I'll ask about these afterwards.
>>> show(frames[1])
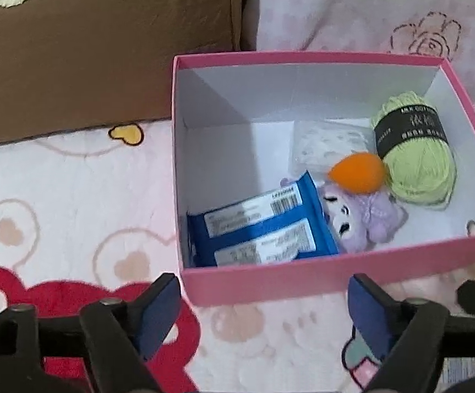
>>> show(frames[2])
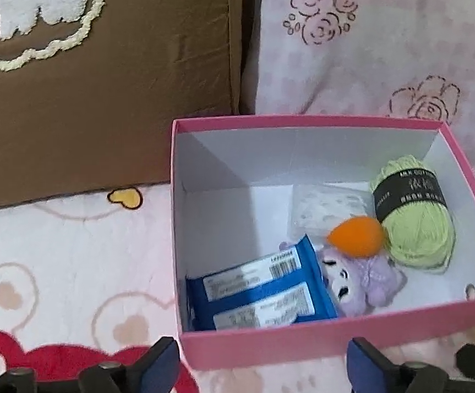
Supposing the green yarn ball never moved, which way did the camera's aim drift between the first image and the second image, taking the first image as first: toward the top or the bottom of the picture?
the top
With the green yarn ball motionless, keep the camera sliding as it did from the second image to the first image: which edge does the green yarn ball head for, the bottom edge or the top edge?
the top edge
